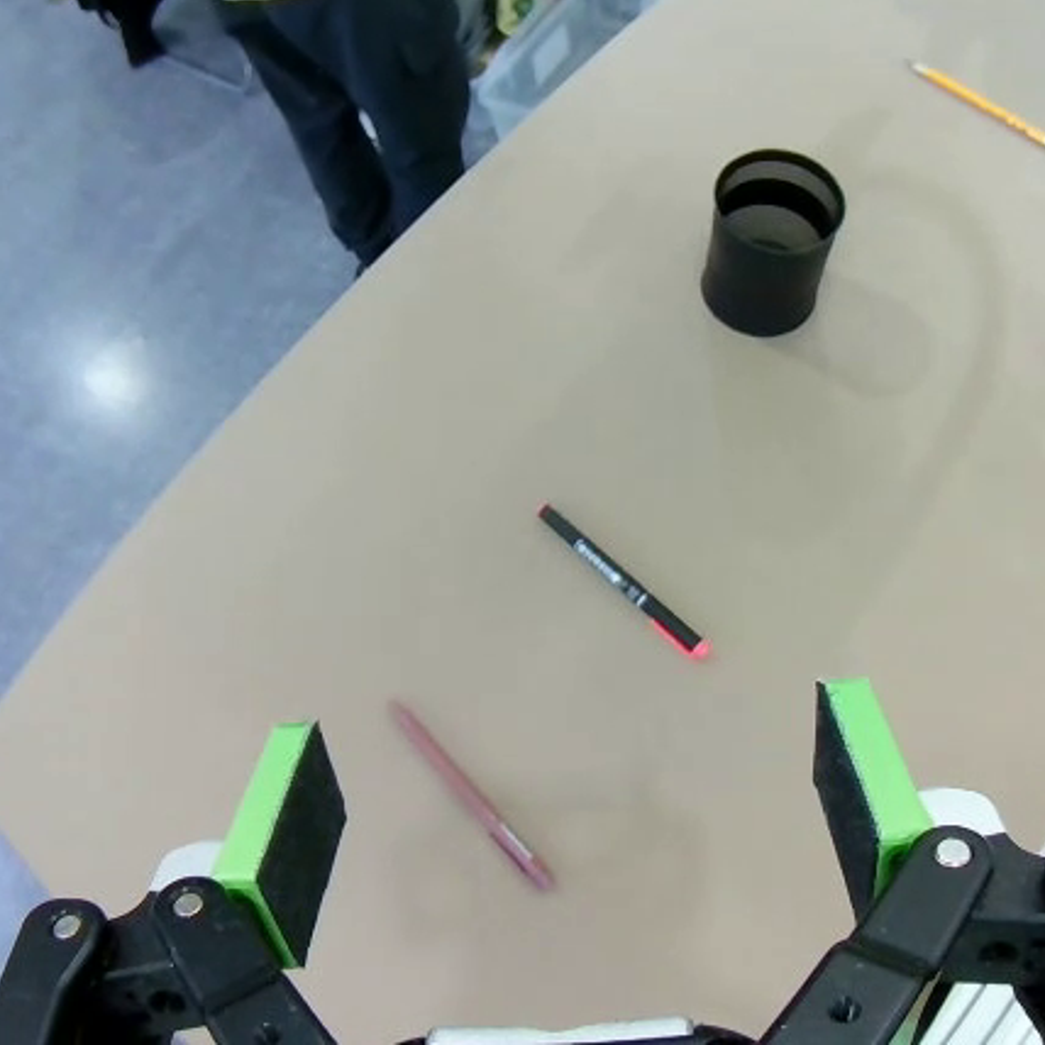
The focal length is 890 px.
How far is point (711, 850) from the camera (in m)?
0.47
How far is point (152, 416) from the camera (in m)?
1.68
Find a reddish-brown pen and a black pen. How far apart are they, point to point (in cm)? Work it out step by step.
Reddish-brown pen: at (474, 794), depth ≈ 49.0 cm
Black pen: at (623, 582), depth ≈ 52.9 cm
Difference in the image plane ≈ 14.9 cm
Depth difference = 52.9 − 49.0 = 3.9 cm
Distance = √(difference in the image plane² + depth difference²) = √(14.9² + 3.9²) = 15.4 cm
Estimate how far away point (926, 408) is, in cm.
56.8
